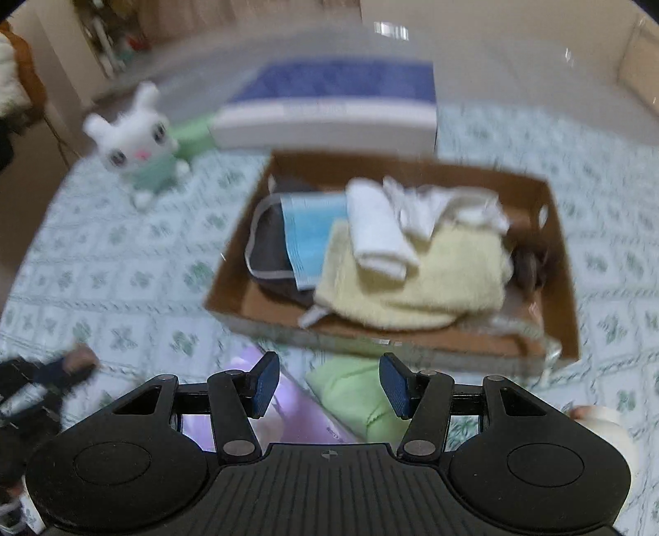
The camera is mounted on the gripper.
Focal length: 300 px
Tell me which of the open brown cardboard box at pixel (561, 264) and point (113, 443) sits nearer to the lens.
point (113, 443)
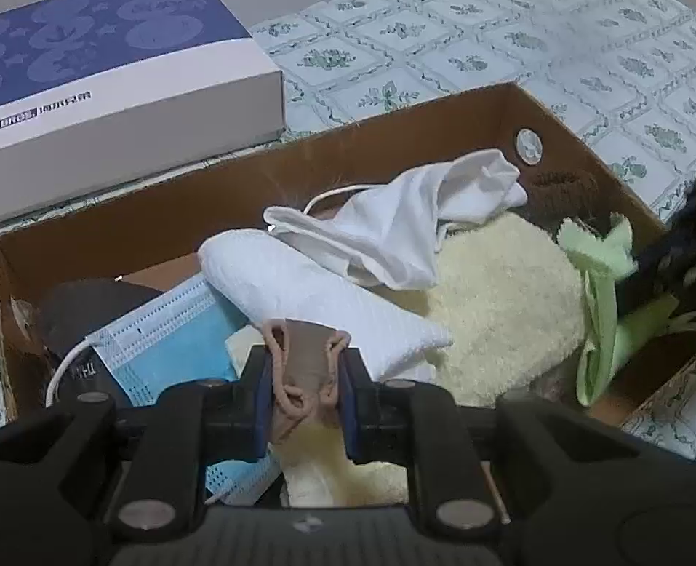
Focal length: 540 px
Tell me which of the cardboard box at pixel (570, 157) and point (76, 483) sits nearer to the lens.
point (76, 483)
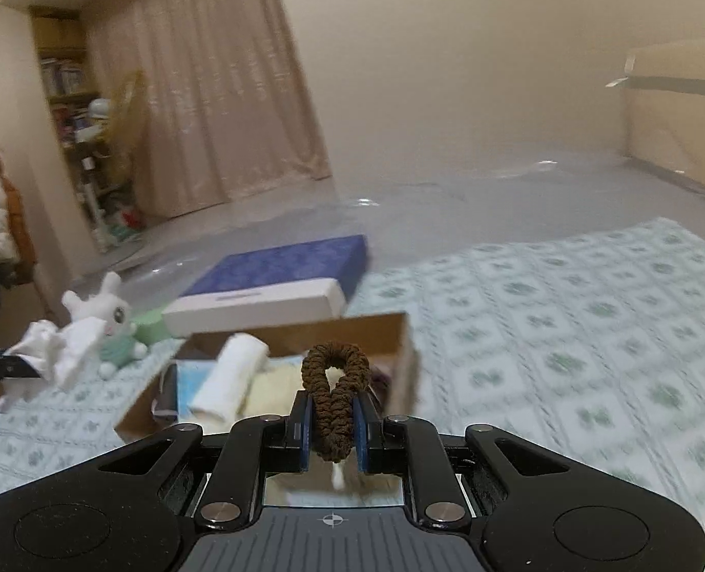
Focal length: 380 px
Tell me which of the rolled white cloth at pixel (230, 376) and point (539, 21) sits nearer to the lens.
rolled white cloth at pixel (230, 376)
